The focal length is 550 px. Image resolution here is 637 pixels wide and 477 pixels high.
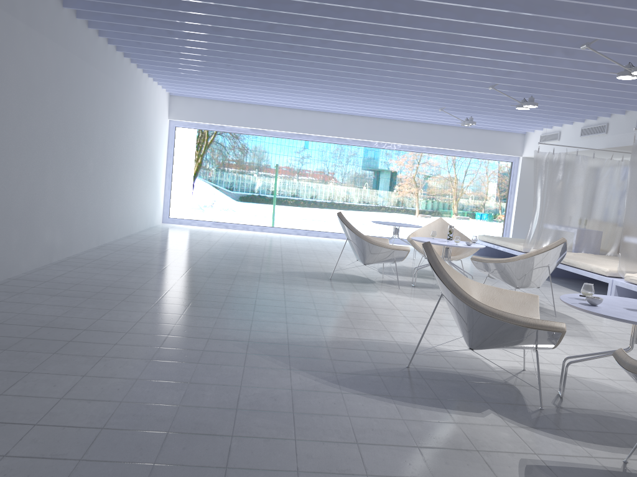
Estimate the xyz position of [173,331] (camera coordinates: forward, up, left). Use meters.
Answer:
(3.54, -0.60, 0.93)

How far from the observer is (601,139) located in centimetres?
839

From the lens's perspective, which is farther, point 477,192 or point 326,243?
point 477,192

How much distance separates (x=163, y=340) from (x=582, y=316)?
4.09m

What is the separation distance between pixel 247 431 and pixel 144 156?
7388 mm

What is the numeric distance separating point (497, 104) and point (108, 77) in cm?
536

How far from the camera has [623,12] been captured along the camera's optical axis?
420cm

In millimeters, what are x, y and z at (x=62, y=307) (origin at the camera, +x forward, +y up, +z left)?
(3859, -481, 1791)

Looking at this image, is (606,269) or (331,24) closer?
(331,24)

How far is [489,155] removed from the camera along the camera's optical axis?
36.6ft

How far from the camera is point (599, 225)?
840 centimetres

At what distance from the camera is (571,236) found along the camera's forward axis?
839 cm

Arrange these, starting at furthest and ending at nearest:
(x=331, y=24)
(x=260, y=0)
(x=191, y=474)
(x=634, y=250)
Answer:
(x=634, y=250) > (x=331, y=24) > (x=260, y=0) > (x=191, y=474)

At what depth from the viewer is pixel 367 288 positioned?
5782 mm

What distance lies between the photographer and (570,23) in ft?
14.8

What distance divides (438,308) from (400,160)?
316 inches

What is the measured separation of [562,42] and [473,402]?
359 cm

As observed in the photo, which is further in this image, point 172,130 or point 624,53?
point 172,130

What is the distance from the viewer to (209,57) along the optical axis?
703 centimetres

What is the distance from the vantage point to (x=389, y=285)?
6.11 meters

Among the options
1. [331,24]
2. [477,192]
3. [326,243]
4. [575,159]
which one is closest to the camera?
[331,24]

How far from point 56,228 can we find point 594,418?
4.98 m

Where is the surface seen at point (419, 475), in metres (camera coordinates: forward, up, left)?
(2.02, -0.87, -0.37)
